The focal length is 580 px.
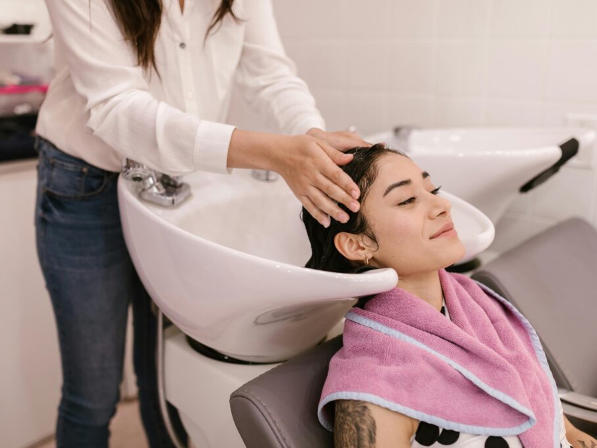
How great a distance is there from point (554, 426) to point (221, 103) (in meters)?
0.91

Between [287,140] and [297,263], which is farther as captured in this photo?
[297,263]

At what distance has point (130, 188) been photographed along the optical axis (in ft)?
3.84

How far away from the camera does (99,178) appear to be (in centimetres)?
127

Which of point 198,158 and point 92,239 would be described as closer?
point 198,158

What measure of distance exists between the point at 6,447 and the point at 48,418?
161 mm

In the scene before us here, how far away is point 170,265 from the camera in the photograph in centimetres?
97

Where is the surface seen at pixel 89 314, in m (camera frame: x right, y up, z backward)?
(-0.47, -0.20, -1.31)

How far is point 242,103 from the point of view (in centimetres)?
219

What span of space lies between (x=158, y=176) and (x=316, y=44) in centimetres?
108

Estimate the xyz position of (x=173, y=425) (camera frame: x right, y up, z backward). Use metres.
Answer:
(-0.34, -0.54, -1.57)

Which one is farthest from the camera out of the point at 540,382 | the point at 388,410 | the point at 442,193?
the point at 442,193

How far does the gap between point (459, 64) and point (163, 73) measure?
968 mm

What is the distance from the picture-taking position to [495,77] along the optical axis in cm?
171

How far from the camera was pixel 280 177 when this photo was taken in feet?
4.36

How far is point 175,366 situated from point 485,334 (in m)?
0.67

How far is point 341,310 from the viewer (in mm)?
1102

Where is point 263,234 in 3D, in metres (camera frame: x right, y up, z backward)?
(-0.08, -0.02, -1.26)

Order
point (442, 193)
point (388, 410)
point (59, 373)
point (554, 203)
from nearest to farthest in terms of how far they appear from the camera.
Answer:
1. point (388, 410)
2. point (442, 193)
3. point (554, 203)
4. point (59, 373)

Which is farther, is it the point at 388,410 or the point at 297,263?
the point at 297,263

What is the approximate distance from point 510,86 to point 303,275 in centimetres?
117

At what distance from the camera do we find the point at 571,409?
1.15 m

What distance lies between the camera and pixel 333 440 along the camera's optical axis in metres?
0.93
